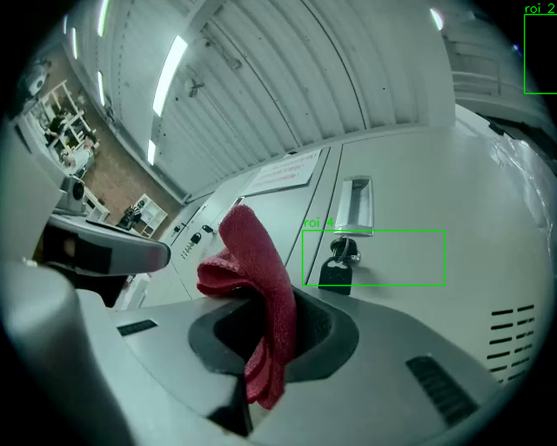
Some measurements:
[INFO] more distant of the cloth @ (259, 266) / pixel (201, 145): pixel (201, 145)
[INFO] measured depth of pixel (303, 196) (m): 0.22
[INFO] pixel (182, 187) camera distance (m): 3.96
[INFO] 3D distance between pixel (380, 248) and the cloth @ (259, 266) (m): 0.11
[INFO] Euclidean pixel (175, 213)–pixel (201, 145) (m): 3.27
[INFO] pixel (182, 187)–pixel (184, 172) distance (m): 1.26
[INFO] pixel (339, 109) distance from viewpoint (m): 0.91
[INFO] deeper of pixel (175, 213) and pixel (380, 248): pixel (175, 213)
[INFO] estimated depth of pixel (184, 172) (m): 3.01
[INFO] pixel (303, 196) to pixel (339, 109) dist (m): 1.28
